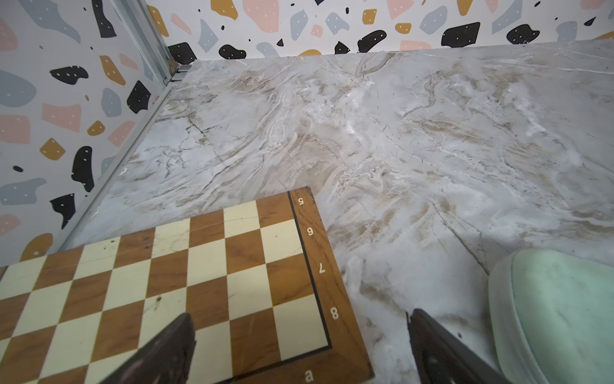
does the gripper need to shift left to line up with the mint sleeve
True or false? false
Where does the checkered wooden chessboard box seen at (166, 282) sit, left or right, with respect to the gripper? left
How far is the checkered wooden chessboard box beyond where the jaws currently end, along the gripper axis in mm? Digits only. 39
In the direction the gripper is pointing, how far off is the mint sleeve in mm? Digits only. 9
